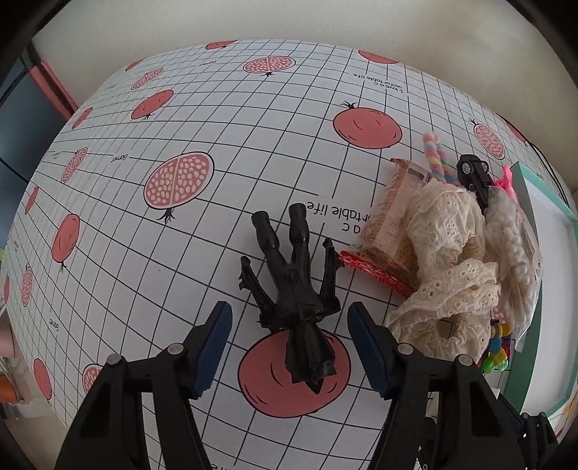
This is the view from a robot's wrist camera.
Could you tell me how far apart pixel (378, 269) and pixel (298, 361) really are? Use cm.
6.9

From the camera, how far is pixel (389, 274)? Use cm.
12.2

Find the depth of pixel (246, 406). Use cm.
11.4

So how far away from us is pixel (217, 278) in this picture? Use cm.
14.1

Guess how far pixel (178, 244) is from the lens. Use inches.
5.9

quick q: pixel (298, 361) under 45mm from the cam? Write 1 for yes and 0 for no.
0

